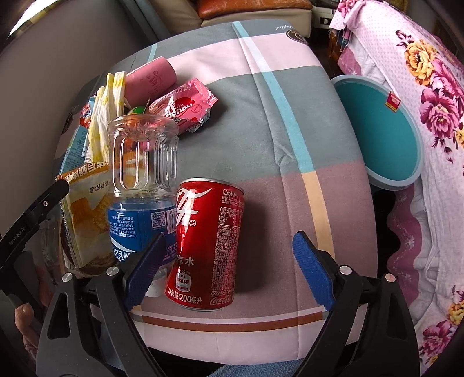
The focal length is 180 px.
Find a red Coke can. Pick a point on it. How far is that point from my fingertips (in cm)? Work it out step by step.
Where the fingertips would meet: at (230, 235), depth ≈ 12.9 cm
Red Coke can: at (208, 244), depth ≈ 11.2 cm
Ahead = object depth - fingertip depth = 11.2 - 12.9 = -1.7 cm
Right of the fingertips ≈ -1.5 cm
Down from the fingertips ≈ 0.1 cm
Total distance = √(ahead² + right² + down²) = √((-1.7)² + (-1.5)² + 0.1²) = 2.3 cm
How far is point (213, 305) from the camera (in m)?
0.10
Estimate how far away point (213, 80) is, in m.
0.23
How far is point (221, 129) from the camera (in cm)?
19.6
